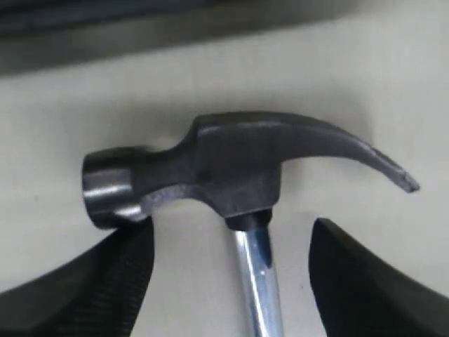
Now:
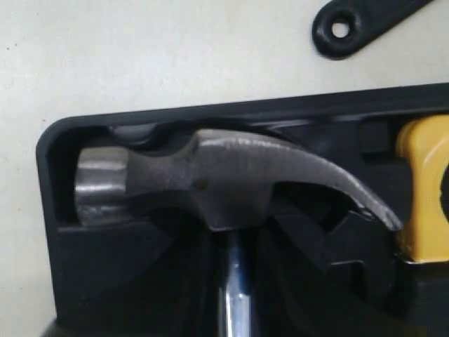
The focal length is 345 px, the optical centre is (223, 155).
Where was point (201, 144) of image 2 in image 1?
moved
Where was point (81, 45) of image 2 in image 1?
out of view
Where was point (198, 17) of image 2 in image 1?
out of view
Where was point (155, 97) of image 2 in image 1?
out of view
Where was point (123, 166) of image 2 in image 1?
moved
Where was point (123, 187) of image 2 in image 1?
moved
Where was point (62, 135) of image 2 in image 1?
out of view
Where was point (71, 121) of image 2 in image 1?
out of view
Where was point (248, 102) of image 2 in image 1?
out of view
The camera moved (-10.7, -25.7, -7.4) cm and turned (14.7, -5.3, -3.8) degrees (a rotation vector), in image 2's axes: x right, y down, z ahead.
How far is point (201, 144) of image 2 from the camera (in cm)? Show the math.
Same point in image 1: it moved, so can't triangulate
Depth ≈ 9.5 cm
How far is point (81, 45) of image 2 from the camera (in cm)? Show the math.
Same point in image 1: out of view, so can't triangulate
Depth ≈ 15.3 cm
